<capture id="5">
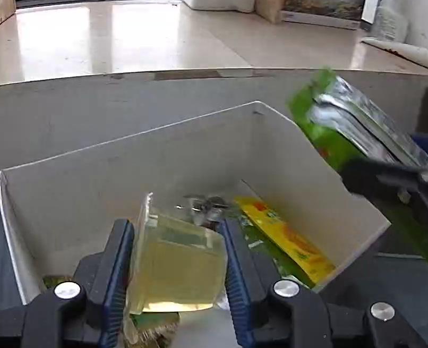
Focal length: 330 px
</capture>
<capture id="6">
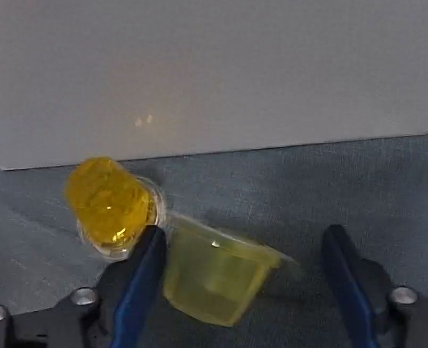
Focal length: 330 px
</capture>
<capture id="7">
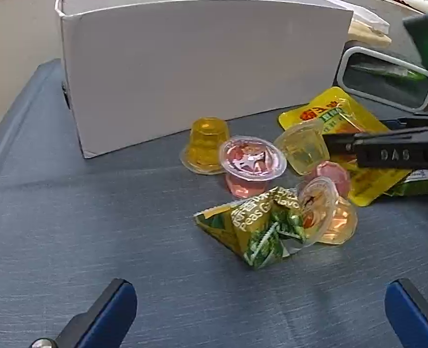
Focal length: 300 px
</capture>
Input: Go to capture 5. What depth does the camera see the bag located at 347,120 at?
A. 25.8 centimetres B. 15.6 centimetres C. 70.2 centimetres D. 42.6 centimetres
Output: B
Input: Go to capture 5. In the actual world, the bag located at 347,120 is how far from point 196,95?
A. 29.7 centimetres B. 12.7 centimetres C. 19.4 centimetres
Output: A
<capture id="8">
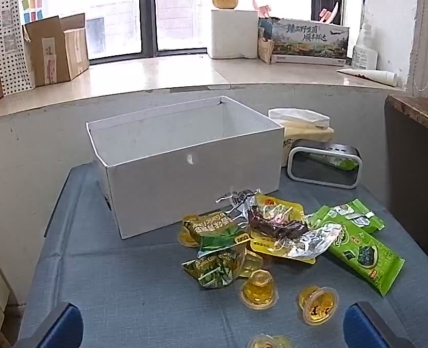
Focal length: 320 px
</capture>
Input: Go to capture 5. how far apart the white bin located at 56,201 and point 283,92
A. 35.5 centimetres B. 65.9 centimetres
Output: A
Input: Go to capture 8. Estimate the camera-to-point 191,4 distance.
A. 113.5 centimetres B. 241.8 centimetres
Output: A
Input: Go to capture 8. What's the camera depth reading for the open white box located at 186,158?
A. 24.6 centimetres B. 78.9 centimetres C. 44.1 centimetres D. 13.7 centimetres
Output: C
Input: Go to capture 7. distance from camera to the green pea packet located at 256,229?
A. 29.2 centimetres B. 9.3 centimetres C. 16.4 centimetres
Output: C
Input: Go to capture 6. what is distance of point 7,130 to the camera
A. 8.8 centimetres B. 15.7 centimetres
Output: B
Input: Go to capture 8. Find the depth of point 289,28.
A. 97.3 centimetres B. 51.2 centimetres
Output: A
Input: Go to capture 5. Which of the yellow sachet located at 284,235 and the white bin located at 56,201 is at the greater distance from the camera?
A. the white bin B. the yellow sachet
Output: B
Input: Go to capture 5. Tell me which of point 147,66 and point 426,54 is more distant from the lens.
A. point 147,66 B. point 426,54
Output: B
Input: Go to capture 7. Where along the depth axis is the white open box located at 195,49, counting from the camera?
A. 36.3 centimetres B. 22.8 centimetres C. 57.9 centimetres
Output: B
